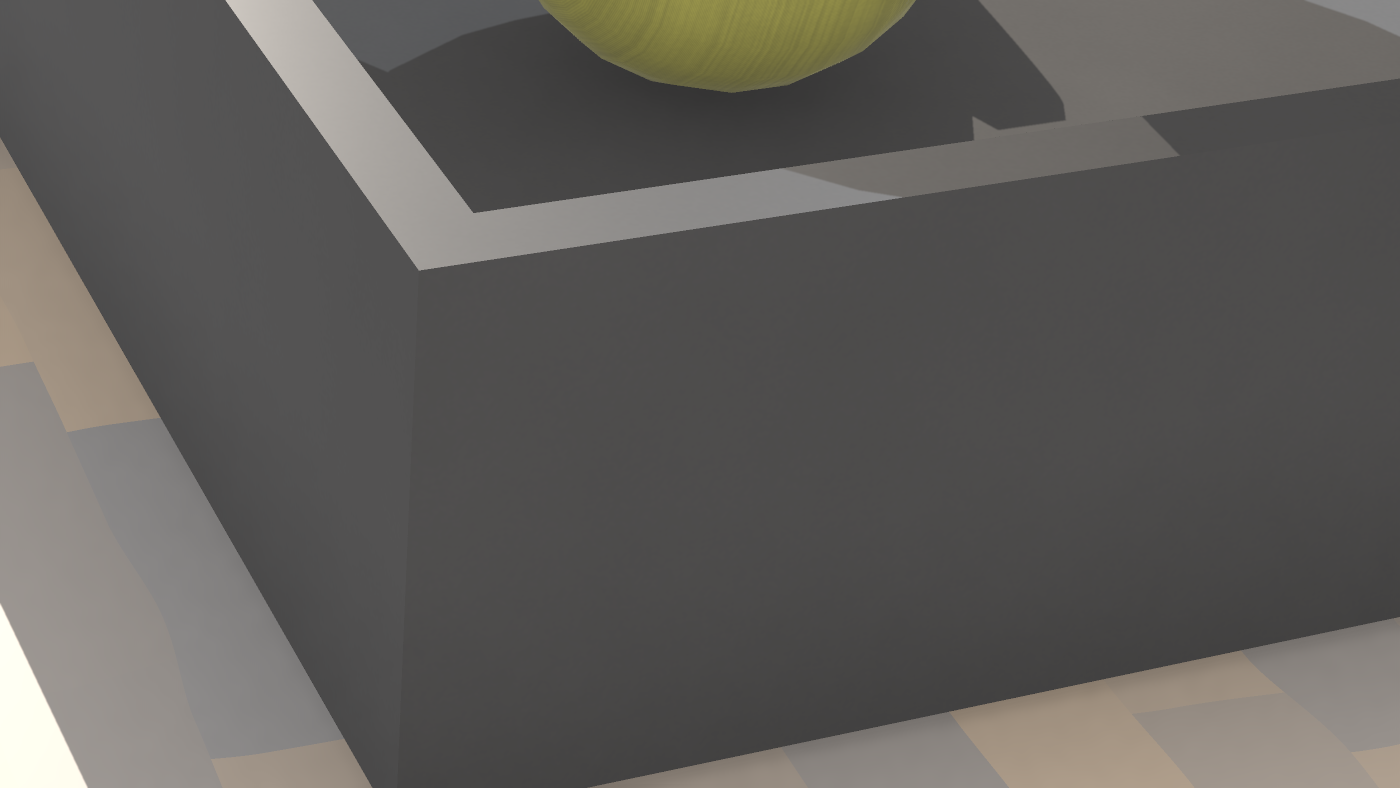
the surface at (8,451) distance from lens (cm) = 50
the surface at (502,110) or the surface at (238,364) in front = surface at (238,364)
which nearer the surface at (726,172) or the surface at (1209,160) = surface at (1209,160)
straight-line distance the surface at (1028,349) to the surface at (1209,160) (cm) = 3
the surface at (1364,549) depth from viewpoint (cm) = 48
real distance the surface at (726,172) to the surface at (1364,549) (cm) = 13
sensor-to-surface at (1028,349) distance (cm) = 44
